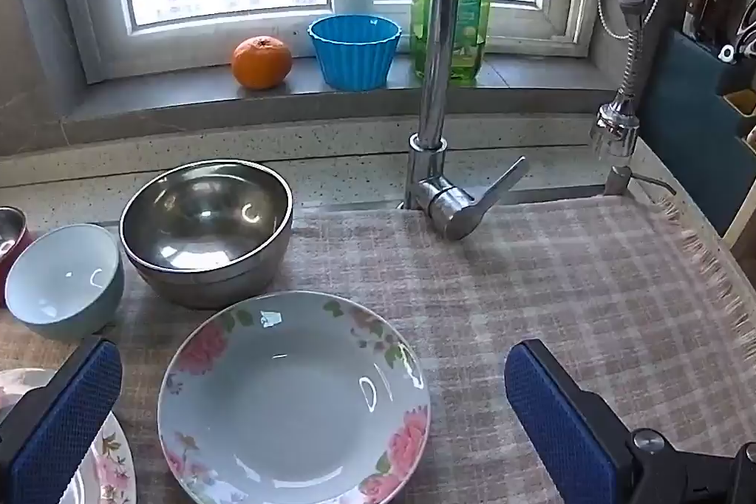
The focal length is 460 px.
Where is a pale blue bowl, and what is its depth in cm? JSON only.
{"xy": [355, 46], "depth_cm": 49.6}
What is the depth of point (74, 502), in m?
0.233
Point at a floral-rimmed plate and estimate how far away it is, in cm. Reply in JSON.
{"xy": [294, 413], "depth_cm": 30.5}
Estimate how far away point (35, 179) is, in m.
0.577
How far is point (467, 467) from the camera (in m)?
0.268
